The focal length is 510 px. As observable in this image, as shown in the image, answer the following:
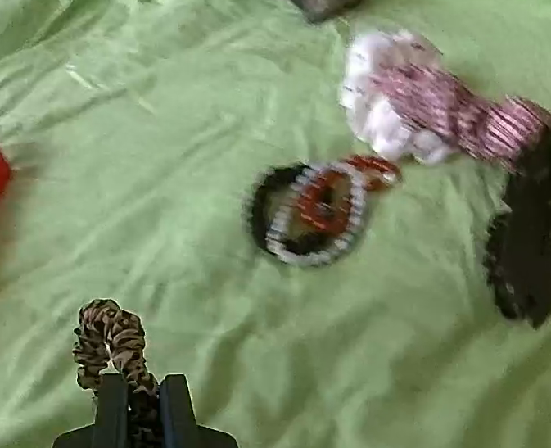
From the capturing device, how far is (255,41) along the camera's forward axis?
16.12 inches

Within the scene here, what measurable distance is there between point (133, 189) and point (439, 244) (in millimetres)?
189

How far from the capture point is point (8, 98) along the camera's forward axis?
0.448m

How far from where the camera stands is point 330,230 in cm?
26.5

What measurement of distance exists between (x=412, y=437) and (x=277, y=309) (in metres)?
0.091

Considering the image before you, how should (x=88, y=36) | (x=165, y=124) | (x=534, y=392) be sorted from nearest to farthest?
1. (x=534, y=392)
2. (x=165, y=124)
3. (x=88, y=36)

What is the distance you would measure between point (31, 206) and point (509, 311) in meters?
0.309

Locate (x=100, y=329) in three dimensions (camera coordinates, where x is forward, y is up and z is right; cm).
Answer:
(13.0, -2.9, -4.8)

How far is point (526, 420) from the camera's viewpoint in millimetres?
176

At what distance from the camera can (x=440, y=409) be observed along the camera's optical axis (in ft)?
0.619

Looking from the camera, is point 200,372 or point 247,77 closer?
point 200,372

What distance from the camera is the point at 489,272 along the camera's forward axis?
22.6 cm

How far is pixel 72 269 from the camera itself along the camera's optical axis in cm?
27.8

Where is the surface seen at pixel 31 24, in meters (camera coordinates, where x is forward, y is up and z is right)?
(0.525, 0.251, -0.281)

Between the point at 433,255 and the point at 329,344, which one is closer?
the point at 329,344

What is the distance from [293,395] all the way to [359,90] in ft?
0.609

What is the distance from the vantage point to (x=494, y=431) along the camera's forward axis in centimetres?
17.5

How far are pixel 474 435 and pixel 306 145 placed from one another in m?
0.197

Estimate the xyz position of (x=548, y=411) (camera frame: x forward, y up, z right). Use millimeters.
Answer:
(178, -72, 120)

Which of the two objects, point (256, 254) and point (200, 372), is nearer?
point (200, 372)

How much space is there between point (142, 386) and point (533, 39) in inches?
15.15

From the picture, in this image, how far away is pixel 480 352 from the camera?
0.203 metres

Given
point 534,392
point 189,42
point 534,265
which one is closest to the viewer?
point 534,392
